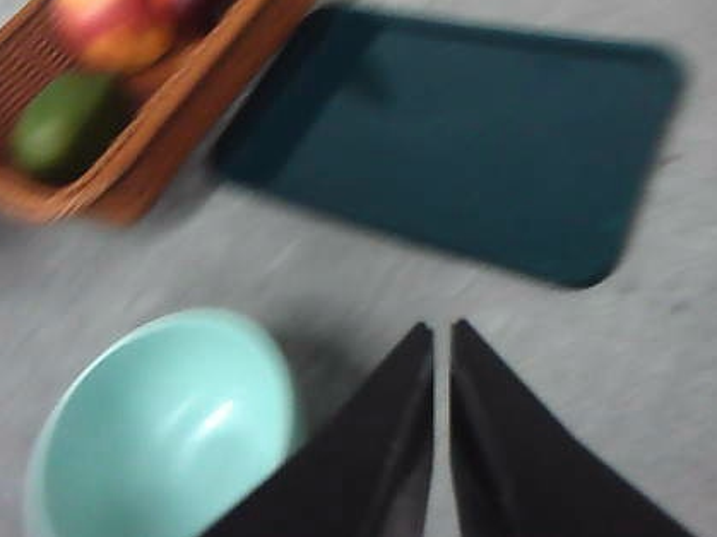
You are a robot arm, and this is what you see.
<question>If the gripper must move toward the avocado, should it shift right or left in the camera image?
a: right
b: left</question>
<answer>b</answer>
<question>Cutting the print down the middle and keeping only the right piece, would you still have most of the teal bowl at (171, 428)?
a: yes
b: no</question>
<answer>b</answer>
